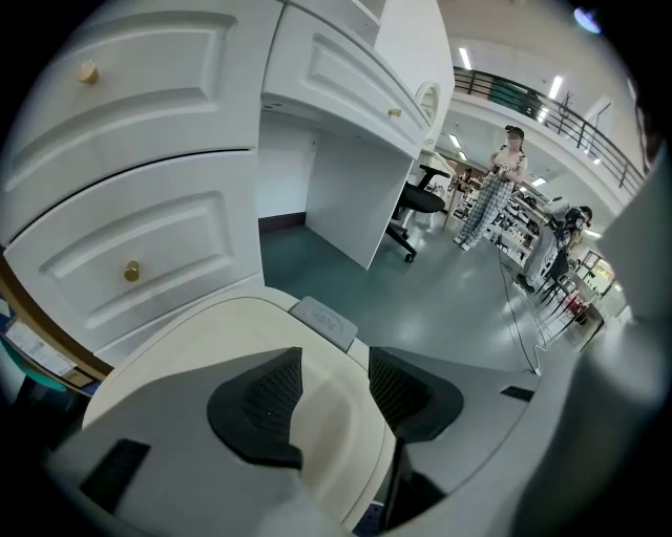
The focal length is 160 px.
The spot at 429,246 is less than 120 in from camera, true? yes
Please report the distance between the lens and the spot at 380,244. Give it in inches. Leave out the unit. 46.0
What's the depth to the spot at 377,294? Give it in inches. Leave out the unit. 31.0
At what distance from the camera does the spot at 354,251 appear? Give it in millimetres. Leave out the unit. 930
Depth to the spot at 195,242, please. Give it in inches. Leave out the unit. 7.5
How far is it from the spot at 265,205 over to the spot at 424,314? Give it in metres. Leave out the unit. 1.102
